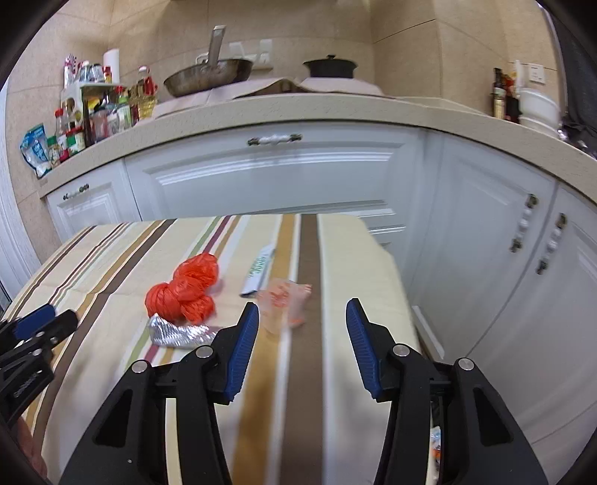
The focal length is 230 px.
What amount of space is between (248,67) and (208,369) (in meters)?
0.828

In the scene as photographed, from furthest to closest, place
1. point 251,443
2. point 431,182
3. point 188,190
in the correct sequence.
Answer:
point 431,182, point 188,190, point 251,443

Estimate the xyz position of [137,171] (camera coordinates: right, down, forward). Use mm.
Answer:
(-415, -202, 443)

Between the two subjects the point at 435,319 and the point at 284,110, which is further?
the point at 435,319

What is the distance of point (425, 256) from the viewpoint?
2.135ft

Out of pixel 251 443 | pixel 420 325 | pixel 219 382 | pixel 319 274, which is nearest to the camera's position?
pixel 219 382

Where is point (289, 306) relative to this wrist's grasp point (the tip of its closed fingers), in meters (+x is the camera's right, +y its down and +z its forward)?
(-0.012, 0.015, 0.080)

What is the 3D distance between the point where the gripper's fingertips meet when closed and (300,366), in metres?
0.071

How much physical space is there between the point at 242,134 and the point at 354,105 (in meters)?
0.263

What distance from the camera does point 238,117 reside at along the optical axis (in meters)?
0.417

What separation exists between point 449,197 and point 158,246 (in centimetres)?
66.4

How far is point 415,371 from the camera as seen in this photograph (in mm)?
64

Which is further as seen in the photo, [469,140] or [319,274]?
[469,140]

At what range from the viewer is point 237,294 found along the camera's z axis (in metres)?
0.243

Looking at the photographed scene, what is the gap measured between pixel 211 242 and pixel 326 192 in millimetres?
340

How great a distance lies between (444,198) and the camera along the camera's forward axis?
51.8 cm

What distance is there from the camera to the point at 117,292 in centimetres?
24.1

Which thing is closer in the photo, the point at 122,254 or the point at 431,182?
the point at 122,254

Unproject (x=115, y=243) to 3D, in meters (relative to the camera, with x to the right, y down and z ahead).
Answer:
(-0.386, -0.015, 0.357)

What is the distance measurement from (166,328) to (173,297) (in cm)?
3.1

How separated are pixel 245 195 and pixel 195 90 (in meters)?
0.404

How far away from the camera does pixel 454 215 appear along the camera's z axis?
48.9cm

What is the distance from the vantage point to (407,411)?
49 millimetres

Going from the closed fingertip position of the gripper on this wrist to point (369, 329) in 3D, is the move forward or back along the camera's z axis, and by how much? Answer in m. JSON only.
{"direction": "back", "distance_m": 0.037}

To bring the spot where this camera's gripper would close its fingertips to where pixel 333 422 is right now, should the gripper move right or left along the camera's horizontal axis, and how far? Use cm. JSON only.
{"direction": "right", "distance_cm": 2.2}

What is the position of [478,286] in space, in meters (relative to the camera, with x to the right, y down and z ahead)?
(0.423, 0.085, 0.425)

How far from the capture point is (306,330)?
0.658ft
